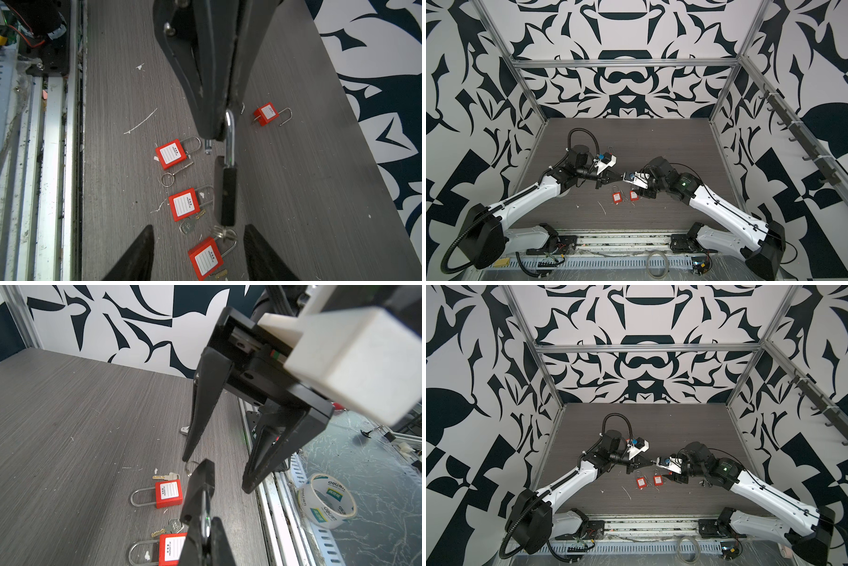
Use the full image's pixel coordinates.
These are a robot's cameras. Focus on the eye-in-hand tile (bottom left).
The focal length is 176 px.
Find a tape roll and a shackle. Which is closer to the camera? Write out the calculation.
Tape roll: at (309, 496), depth ≈ 34.1 cm
Shackle: at (207, 525), depth ≈ 8.3 cm
Comparison: 8.3 < 34.1
Closer to the camera: shackle
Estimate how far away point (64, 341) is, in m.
0.63
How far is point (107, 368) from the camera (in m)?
0.58
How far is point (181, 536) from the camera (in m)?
0.27
